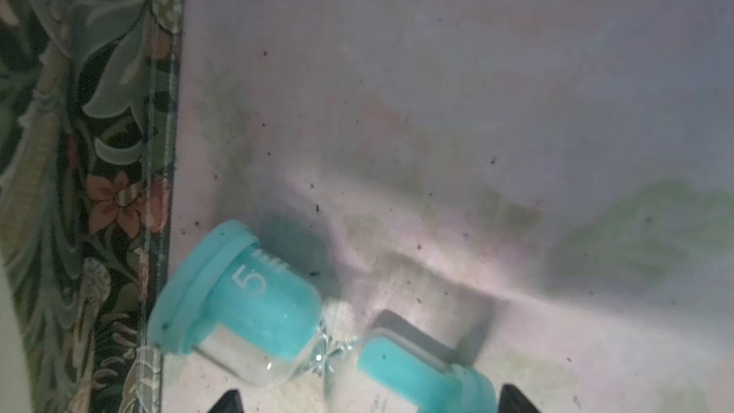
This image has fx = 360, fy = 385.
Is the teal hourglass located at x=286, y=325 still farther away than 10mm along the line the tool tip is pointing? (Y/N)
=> Y
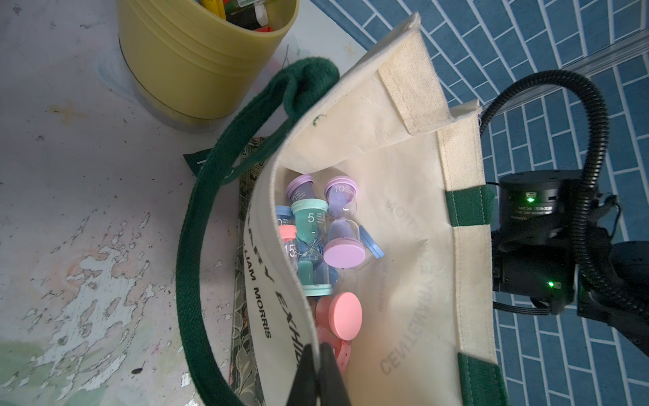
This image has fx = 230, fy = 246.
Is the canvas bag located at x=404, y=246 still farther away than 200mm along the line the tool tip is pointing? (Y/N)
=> N
